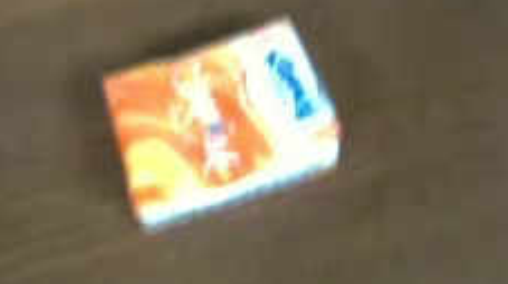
> To pick up the orange packet located at <220, 110>, how wide is it across?
~7.1 centimetres.
> Please report the distance between the lens and the orange packet located at <220, 110>.
~24.8 centimetres.
